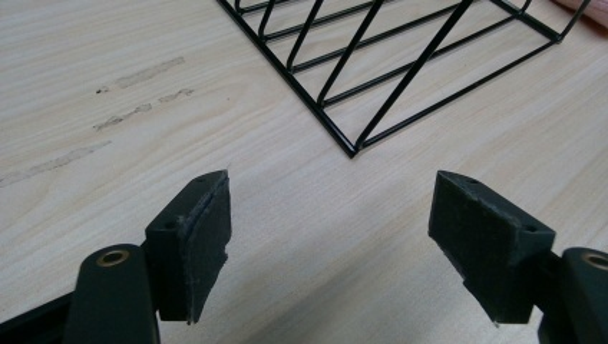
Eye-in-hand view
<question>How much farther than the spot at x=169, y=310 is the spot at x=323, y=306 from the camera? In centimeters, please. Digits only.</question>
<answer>5.2</answer>
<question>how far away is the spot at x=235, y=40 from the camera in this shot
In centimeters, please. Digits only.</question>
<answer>19.5</answer>
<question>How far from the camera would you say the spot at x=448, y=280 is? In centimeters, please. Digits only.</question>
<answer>13.1</answer>
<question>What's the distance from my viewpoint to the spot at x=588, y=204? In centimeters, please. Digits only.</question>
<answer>15.5</answer>
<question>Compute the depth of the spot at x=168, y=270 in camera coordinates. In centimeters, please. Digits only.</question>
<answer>6.7</answer>
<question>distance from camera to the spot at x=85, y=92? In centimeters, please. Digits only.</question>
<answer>16.5</answer>
